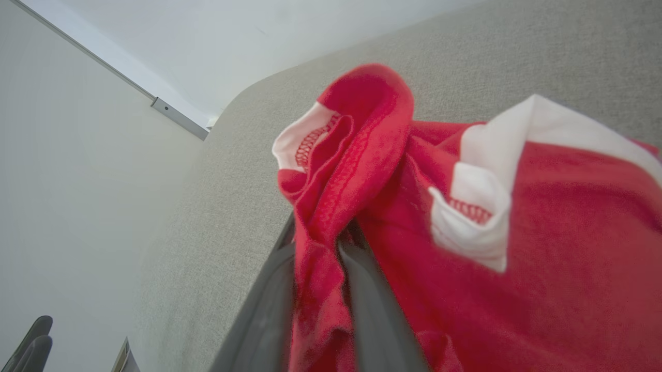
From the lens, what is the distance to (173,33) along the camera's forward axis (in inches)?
22.12

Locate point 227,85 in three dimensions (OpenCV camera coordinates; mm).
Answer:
(-261, -255, 645)

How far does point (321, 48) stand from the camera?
45.9 centimetres

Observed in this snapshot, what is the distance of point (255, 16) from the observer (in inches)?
17.82

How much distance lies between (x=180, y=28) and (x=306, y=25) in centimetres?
31.7

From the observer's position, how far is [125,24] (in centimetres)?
58.5

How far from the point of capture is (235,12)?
461 millimetres

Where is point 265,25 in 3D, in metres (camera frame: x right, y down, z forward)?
(-0.119, -0.294, 0.462)

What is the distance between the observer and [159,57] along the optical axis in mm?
640

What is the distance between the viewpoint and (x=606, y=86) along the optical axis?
0.127 m

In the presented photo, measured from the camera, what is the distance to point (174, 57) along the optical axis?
620mm

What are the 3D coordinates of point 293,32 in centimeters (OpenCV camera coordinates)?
(-6.6, -27.6, 45.4)

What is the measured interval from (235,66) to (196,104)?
259mm

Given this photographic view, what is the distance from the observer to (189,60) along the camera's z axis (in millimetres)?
614
